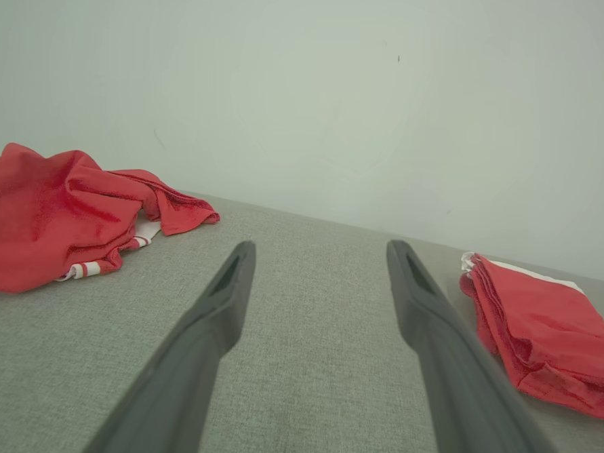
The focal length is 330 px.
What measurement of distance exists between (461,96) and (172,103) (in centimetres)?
52.1

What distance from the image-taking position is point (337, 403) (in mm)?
217

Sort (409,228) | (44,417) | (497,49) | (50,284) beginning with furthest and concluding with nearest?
(409,228)
(497,49)
(50,284)
(44,417)

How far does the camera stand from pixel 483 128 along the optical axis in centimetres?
58.6

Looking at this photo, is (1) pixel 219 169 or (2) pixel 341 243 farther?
(1) pixel 219 169

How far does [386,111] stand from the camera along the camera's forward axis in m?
0.594

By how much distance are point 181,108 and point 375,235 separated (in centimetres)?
43.1

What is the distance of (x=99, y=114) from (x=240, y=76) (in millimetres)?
289

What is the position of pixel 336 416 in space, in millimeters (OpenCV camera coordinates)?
(23, 125, 209)

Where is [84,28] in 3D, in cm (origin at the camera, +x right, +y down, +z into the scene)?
(-38.0, -34.7, 59.4)

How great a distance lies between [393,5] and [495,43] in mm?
181

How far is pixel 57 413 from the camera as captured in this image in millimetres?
188

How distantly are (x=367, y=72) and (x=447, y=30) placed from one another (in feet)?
0.468

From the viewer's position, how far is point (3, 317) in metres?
0.243

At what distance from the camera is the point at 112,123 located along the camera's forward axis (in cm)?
65.3

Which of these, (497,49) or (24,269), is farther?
(497,49)

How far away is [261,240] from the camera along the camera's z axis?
0.387 m

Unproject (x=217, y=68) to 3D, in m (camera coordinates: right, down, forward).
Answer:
(-0.146, -0.277, 0.596)

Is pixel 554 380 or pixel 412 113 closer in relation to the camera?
pixel 554 380

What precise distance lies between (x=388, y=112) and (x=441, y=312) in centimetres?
57.9

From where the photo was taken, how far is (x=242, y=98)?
0.611 metres

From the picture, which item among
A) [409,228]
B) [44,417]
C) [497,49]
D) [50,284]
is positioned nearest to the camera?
[44,417]

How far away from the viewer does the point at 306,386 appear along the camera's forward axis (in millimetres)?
223
